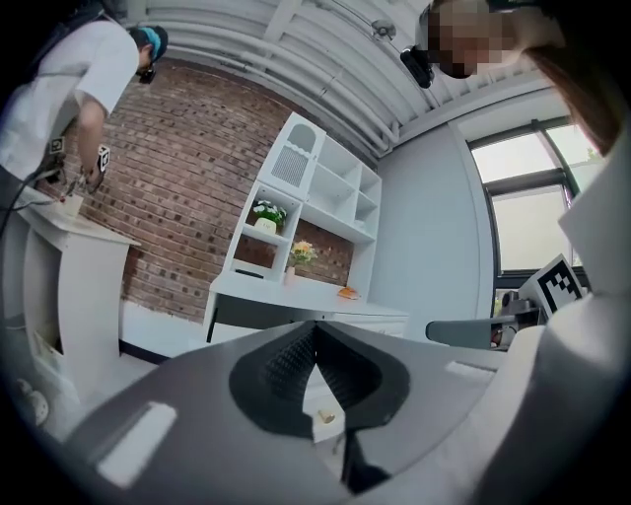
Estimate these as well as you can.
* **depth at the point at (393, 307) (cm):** 122
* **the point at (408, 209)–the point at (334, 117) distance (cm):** 128
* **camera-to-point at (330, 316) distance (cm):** 49
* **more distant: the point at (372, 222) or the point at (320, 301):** point at (372, 222)
